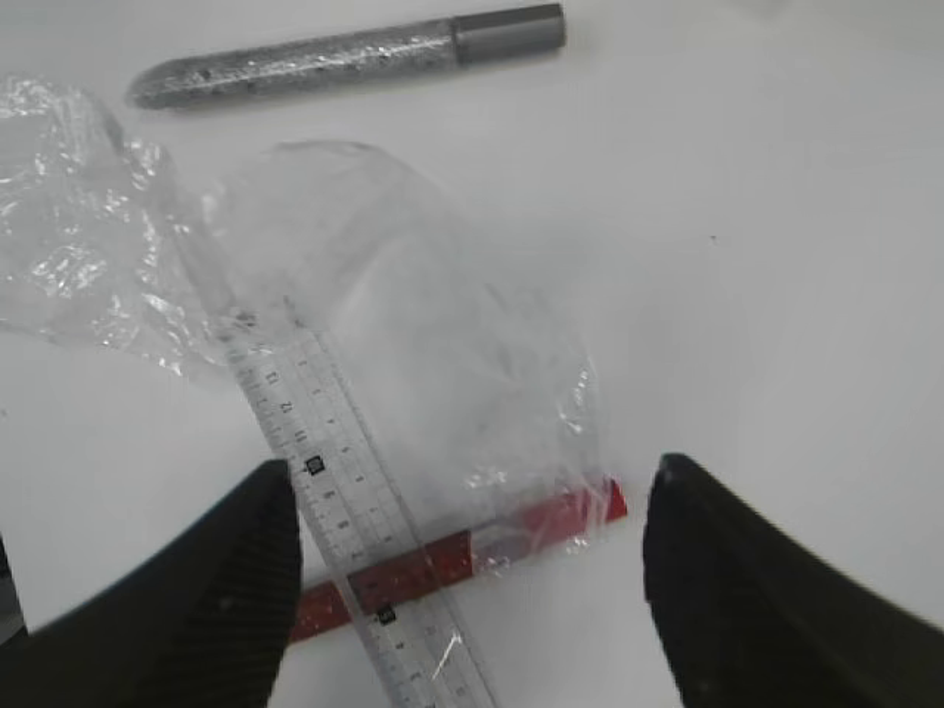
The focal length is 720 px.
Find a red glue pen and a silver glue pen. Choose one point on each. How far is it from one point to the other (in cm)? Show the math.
Red glue pen: at (555, 519), depth ~ 23.5 cm
Silver glue pen: at (338, 61), depth ~ 21.4 cm
Difference across the image ~ 15.6 cm
Depth difference = 23.5 - 21.4 = 2.1 cm
Total distance = sqrt(difference across the image**2 + depth difference**2) = sqrt(15.6**2 + 2.1**2) = 15.7 cm
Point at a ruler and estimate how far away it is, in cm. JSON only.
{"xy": [317, 443], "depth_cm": 23.0}
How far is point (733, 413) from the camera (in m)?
0.235
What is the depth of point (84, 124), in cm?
22.7
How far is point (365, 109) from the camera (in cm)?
22.7
